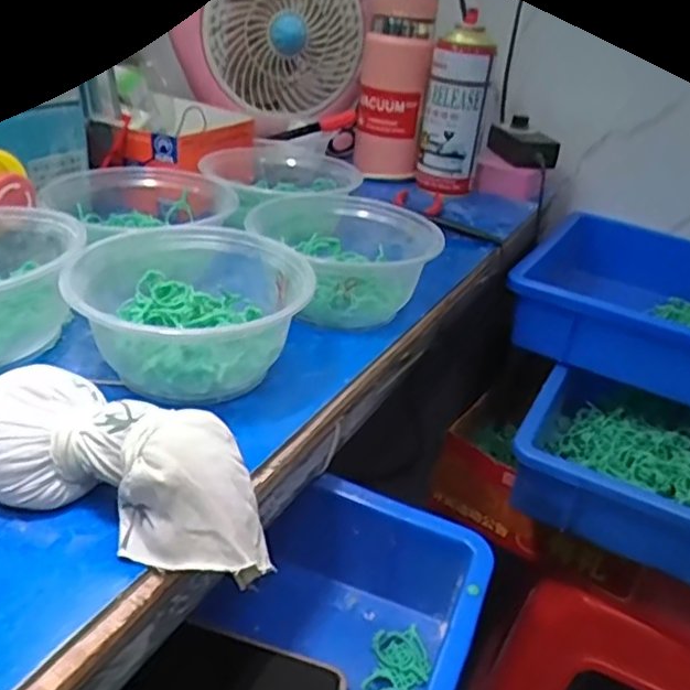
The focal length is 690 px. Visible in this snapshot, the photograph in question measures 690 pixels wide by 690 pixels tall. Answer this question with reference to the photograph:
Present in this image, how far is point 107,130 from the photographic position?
1.954 ft

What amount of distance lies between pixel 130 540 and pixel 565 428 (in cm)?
51.7

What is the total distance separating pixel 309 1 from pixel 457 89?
19.0 cm

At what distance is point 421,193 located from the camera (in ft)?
2.431

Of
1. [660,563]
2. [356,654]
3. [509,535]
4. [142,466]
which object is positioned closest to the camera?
[142,466]

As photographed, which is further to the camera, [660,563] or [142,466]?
[660,563]

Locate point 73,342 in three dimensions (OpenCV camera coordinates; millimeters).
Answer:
(-166, -2, 421)

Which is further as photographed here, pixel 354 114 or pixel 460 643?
pixel 354 114

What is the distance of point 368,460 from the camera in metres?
1.161

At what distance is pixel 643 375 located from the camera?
2.064 feet

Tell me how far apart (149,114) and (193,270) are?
0.907 ft

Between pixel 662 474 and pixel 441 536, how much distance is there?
284 mm

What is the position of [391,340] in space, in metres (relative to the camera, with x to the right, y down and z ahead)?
(0.032, -0.003, 0.474)

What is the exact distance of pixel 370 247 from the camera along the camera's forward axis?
52.7 centimetres

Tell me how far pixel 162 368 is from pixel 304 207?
20.6 cm

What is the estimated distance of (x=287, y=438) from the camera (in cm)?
36.6

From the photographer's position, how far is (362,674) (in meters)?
0.398

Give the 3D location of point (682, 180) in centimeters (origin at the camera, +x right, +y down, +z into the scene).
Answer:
(37.2, -18.1, 75.3)

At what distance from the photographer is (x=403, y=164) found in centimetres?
76.0

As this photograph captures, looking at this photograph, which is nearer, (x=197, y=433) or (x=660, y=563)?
(x=197, y=433)

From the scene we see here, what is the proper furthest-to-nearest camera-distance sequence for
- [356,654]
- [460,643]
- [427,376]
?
1. [427,376]
2. [356,654]
3. [460,643]

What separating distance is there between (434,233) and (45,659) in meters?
0.350

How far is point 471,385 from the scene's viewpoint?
0.983 metres
